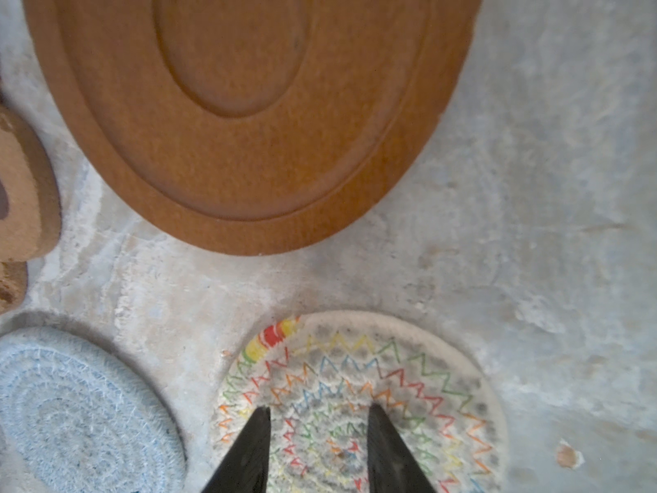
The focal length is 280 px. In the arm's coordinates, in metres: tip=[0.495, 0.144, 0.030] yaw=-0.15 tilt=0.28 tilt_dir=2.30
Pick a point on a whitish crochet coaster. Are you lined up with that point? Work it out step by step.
Whitish crochet coaster: pixel (325, 363)
Where the gripper would land: (312, 411)
Offset right in the picture ≈ 0.004 m
Offset up in the picture ≈ 0.019 m
Picture right, in the arm's axes = (cos(yaw), sin(yaw)) = (cos(-0.15), sin(-0.15)) = (0.989, -0.149)
Picture up, in the arm's axes = (-sin(yaw), cos(yaw)) = (0.149, 0.989)
Move = offset right * picture right + offset up * picture up = 0.004 * (0.989, -0.149) + 0.019 * (0.149, 0.989) = (0.007, 0.018) m
New position = tip + move = (0.495, 0.144) + (0.007, 0.018) = (0.502, 0.162) m
Distance to move = sqrt(0.007^2 + 0.018^2) = 0.019 m
Lined up (within 0.02 m)? 0.019 < 0.02, so yes
